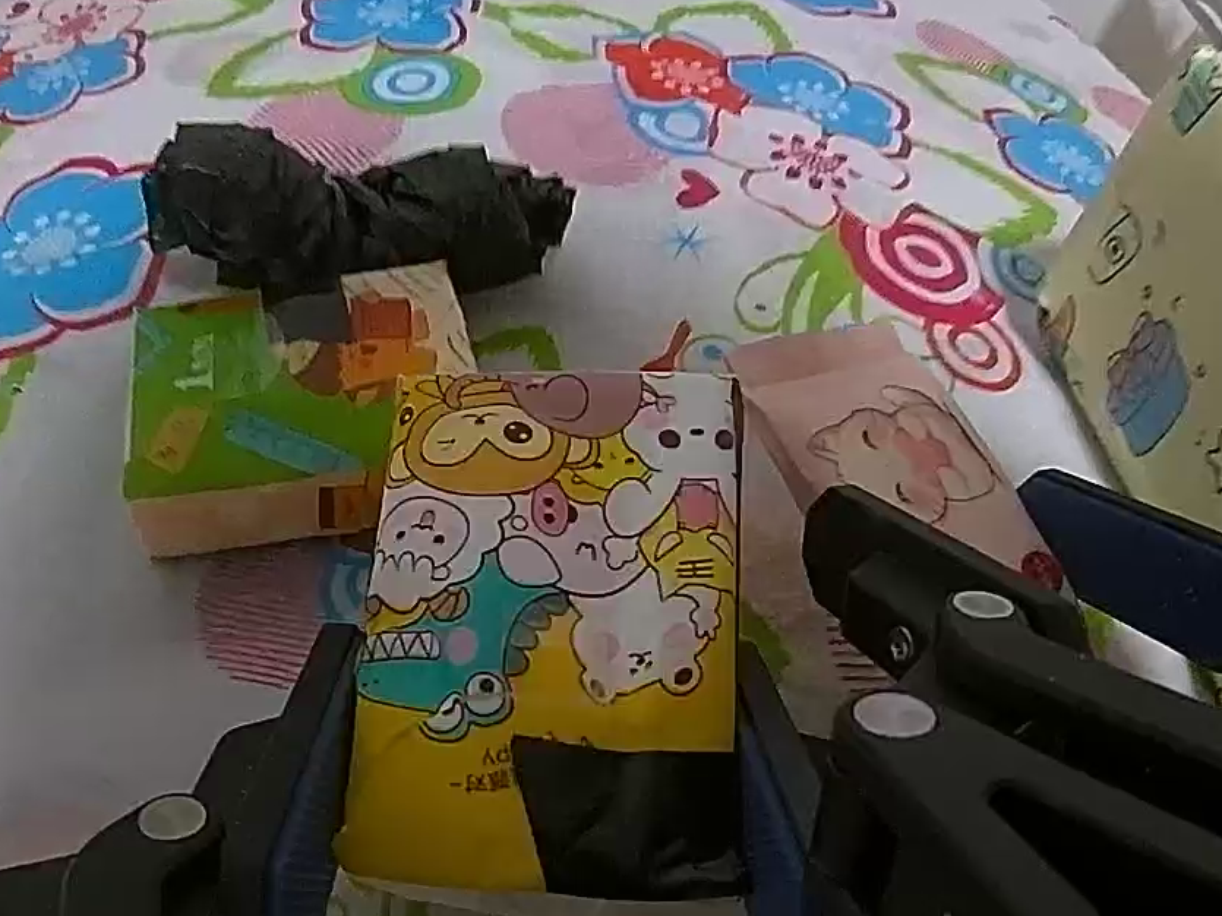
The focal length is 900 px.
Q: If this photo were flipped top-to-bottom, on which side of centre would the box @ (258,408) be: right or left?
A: left
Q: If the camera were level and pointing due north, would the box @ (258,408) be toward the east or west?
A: west
